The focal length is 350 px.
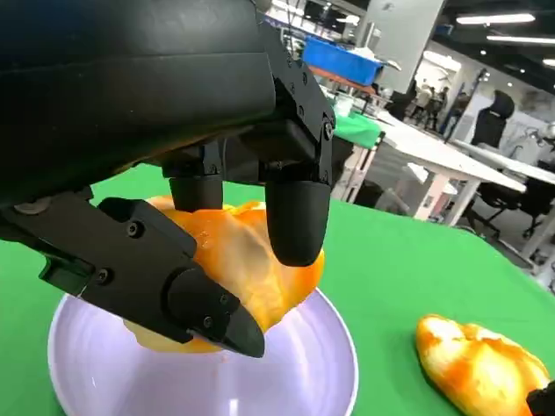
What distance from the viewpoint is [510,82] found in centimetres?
504.6

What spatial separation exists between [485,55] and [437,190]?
5.08 m

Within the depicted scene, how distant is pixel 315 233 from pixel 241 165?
0.87 meters

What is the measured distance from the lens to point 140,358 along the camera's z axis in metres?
0.22

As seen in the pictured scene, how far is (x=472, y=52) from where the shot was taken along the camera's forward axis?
5.13 m

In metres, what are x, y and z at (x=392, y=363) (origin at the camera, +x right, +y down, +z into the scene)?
(0.096, 0.131, 0.284)

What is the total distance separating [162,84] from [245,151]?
0.92m

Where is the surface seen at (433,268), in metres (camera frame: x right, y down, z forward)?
(0.216, 0.084, 0.474)

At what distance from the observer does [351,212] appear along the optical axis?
1.864 feet

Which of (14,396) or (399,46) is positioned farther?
(399,46)

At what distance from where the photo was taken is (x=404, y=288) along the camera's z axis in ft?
1.31

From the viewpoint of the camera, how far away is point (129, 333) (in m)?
0.23

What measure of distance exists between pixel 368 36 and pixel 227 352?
5.029ft

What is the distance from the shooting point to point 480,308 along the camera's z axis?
0.41m

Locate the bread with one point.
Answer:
(246, 261)

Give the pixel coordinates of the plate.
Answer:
(295, 376)

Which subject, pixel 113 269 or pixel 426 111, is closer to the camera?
pixel 113 269

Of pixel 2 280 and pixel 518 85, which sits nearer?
pixel 2 280

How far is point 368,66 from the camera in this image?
1035mm
